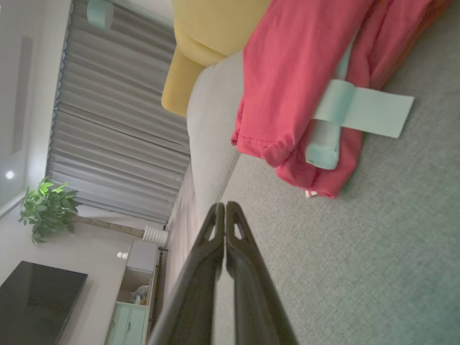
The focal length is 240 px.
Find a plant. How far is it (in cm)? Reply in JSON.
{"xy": [48, 205], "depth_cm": 291.4}
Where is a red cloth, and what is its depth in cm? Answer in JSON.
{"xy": [300, 40], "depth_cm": 16.0}
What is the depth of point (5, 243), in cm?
273.1
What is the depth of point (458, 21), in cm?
11.7
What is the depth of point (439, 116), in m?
0.117
